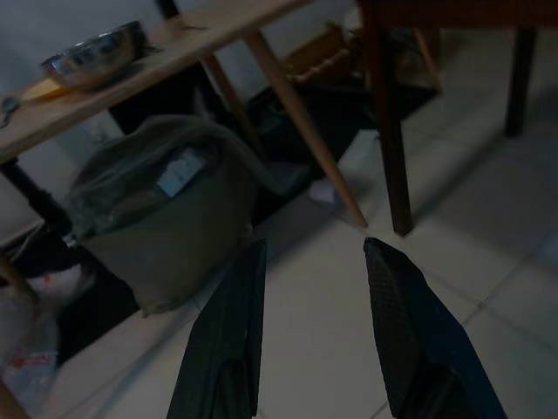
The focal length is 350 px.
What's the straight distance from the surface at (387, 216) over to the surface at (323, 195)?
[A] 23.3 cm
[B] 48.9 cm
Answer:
A
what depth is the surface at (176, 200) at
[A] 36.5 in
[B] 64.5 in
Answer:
A
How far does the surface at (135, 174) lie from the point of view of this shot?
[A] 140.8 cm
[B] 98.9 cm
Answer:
B
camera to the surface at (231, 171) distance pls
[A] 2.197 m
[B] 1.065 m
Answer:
B
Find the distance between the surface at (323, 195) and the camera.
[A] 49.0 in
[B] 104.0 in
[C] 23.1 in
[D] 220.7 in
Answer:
A
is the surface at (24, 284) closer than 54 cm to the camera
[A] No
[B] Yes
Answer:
A
